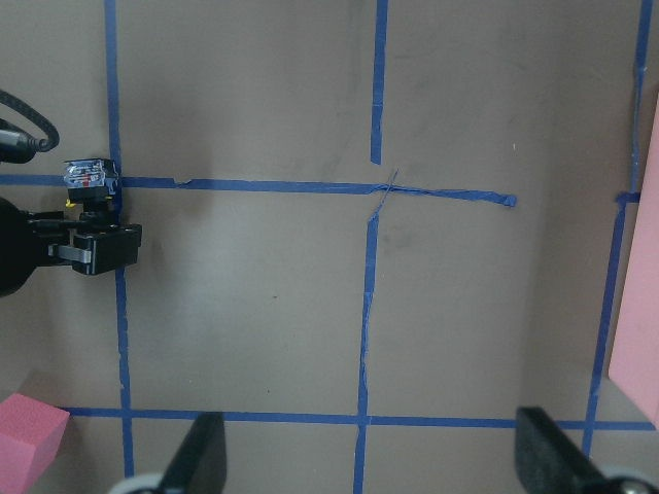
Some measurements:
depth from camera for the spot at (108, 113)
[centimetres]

44.2 centimetres

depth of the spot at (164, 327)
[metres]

0.478 metres

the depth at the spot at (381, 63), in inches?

17.1 inches

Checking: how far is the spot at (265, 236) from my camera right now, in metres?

0.462 metres

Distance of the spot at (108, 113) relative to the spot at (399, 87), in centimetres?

26.9 centimetres

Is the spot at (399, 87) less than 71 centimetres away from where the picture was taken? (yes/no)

Yes

